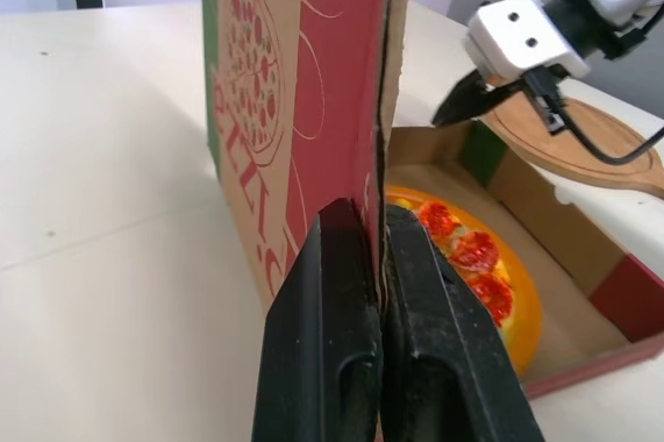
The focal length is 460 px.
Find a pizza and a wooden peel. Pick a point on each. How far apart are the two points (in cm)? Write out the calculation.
Pizza: pixel (485, 262), depth ≈ 28.4 cm
Wooden peel: pixel (593, 122), depth ≈ 54.6 cm
Offset in the image plane ≈ 25.4 cm
Depth offset = 54.6 - 28.4 = 26.2 cm
Straight-line distance = sqrt(offset in the image plane^2 + depth offset^2) = sqrt(25.4^2 + 26.2^2) = 36.5 cm
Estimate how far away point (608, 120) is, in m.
0.563
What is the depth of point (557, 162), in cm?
45.2
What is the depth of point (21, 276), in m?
0.261
